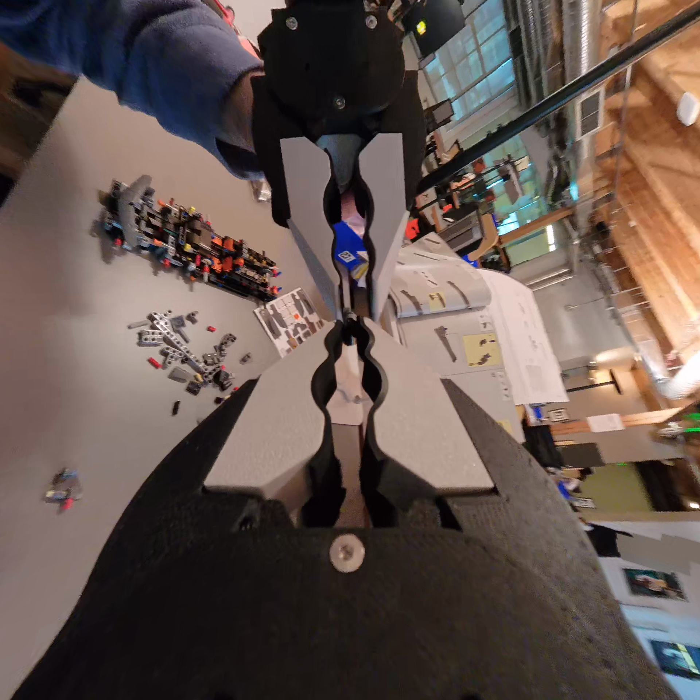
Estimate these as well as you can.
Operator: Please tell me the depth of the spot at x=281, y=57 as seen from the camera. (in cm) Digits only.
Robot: 14.8
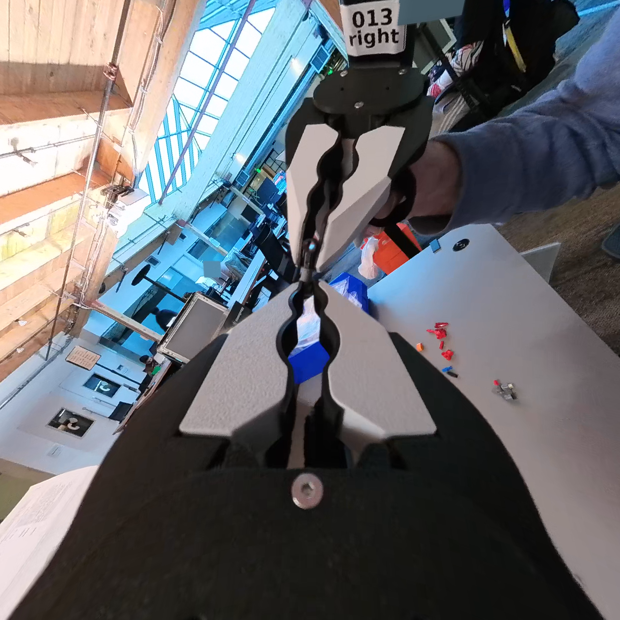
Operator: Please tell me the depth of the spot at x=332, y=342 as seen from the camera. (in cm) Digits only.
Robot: 9.9
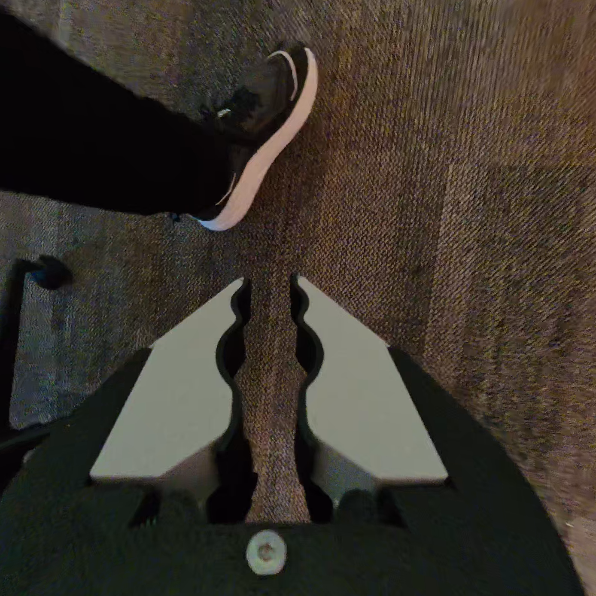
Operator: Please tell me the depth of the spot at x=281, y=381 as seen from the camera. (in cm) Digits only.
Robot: 64.4
